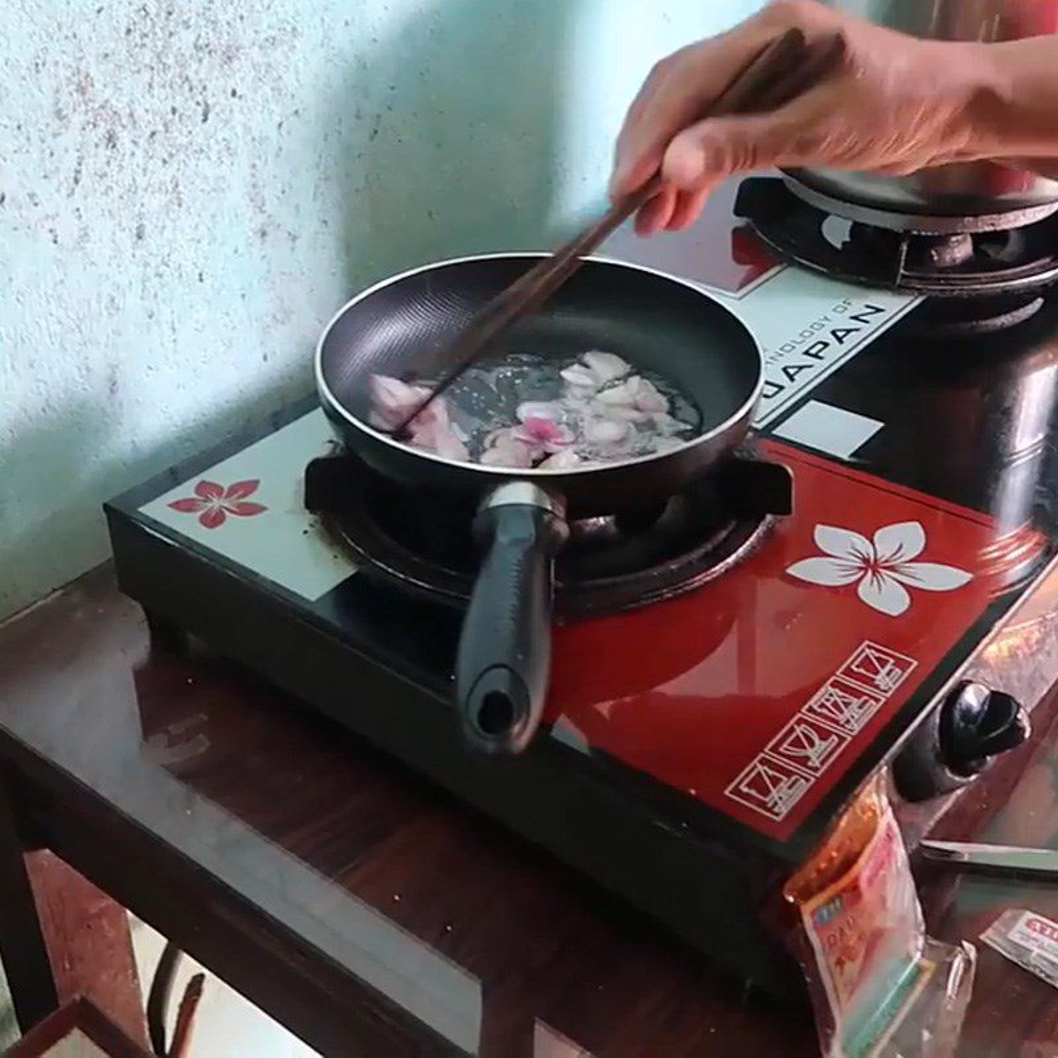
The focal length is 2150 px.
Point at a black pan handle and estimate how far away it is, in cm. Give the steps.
Location: (509, 619)
Edges: (493, 751), (525, 482)
Apparent size = √((525 - 493)² + (751 - 482)²) = 271 px
Real size ≈ 10.5 cm
Distance from the camera = focal length × real size / apparent size = 2150 × 10.5 / 271 = 83.3 cm
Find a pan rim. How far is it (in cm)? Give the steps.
Location: (532, 472)
Edges: (314, 365), (762, 381)
Apparent size = √((762 - 314)² + (381 - 365)²) = 448 px
Real size ≈ 20.1 cm
Distance from the camera = focal length × real size / apparent size = 2150 × 20.1 / 448 = 96.5 cm
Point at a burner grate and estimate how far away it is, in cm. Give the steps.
Location: (591, 548)
Edges: (325, 528), (762, 540)
Apparent size = √((762 - 325)² + (540 - 528)²) = 437 px
Real size ≈ 20.0 cm
Distance from the camera = focal length × real size / apparent size = 2150 × 20.0 / 437 = 98.4 cm
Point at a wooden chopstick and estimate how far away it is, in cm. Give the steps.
Location: (556, 271)
Edges: (397, 430), (837, 33)
Apparent size = √((837 - 397)² + (430 - 33)²) = 593 px
Real size ≈ 26.9 cm
Distance from the camera = focal length × real size / apparent size = 2150 × 26.9 / 593 = 97.5 cm
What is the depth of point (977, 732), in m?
0.930
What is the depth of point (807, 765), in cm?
87.2
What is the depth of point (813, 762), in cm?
87.3
